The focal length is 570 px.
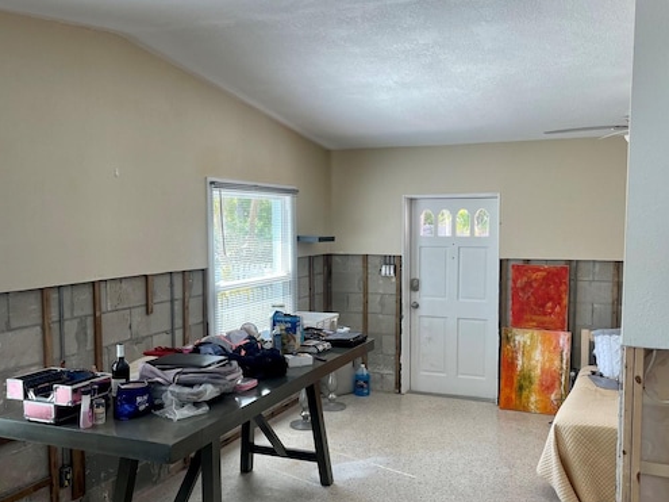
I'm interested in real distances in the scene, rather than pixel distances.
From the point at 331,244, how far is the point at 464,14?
3371mm

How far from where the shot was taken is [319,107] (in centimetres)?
442

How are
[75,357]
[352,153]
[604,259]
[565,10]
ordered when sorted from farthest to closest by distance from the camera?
1. [352,153]
2. [604,259]
3. [75,357]
4. [565,10]

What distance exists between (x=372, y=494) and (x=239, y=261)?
199cm

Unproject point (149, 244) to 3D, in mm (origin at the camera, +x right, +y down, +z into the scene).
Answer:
(-1116, -38, 3544)

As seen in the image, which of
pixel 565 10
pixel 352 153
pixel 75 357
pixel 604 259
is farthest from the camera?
pixel 352 153

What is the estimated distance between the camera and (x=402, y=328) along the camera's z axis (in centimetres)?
562

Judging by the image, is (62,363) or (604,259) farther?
(604,259)

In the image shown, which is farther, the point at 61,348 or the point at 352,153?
the point at 352,153

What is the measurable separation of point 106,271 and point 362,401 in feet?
9.70

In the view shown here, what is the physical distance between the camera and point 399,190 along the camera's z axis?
555cm

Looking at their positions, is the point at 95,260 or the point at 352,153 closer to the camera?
the point at 95,260

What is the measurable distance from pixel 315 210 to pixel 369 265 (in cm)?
77

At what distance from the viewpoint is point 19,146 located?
9.06 feet

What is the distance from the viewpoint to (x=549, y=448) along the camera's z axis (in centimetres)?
330

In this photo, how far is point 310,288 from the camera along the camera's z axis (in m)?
5.50

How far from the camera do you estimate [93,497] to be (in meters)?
3.19

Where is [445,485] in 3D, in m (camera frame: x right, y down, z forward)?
(0.70, 1.48, 3.55)

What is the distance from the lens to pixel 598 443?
316 centimetres

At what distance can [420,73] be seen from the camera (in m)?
3.53

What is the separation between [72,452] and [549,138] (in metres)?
4.27

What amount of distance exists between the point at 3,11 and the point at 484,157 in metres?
3.82

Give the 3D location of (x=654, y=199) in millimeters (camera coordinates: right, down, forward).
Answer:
(1325, -212, 2313)
